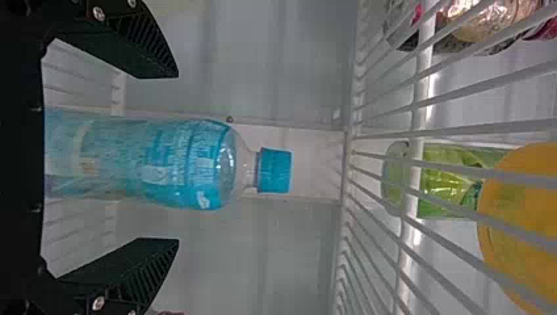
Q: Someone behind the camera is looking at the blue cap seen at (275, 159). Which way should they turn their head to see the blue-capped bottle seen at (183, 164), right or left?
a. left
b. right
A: a
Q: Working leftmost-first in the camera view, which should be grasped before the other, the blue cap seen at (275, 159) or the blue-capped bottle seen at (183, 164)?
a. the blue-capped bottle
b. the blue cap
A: a
